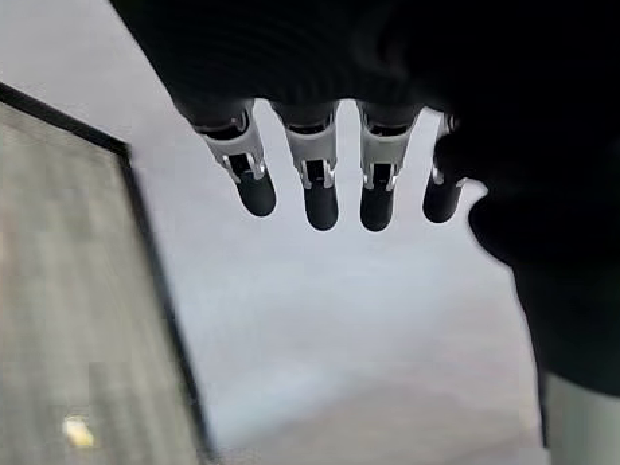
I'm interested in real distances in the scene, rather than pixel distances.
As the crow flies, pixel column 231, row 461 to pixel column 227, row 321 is 12.7 in.
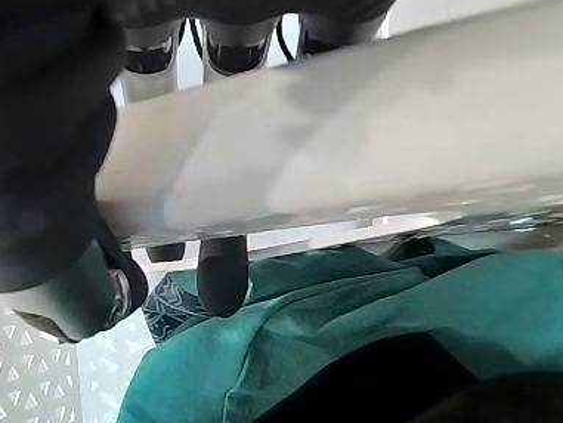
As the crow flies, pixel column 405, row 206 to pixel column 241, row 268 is 2.4 in.
